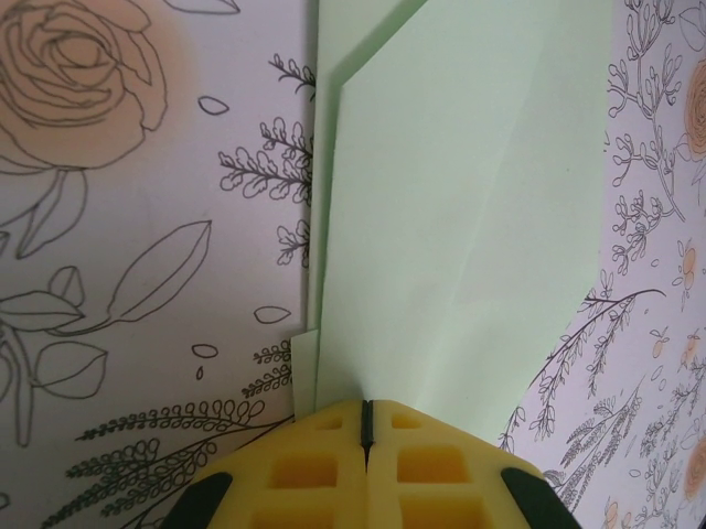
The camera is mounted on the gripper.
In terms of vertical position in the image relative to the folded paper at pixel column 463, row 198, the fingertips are further down.
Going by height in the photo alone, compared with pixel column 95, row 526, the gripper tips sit higher.
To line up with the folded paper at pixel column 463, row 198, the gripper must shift right.
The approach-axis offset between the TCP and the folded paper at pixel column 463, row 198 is 1 inch.
